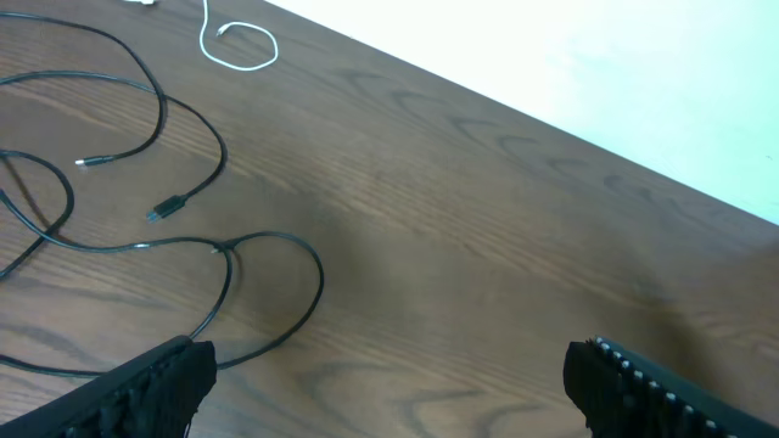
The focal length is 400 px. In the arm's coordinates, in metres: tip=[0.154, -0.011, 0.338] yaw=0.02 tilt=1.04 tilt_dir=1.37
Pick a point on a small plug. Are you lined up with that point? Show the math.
Small plug: pixel (174, 202)
Going straight down, the gripper lands at: (262, 431)
Offset right in the image ≈ -0.137 m
Offset up in the image ≈ 0.227 m
Image right, in the arm's axes = (cos(yaw), sin(yaw)) = (cos(0.02), sin(0.02)) = (1.000, 0.020)
Image up, in the arm's axes = (-sin(yaw), cos(yaw)) = (-0.020, 1.000)
Move = offset right · image right + offset up · image up = -0.137 · (1.000, 0.020) + 0.227 · (-0.020, 1.000) = (-0.142, 0.224) m
Goal = tip + move = (0.154, -0.011) + (-0.142, 0.224) = (0.012, 0.213) m
Length of the move = √((-0.142)² + 0.224²) = 0.265 m
Lined up (within 0.02 m)? 0.265 ≥ 0.02, so no
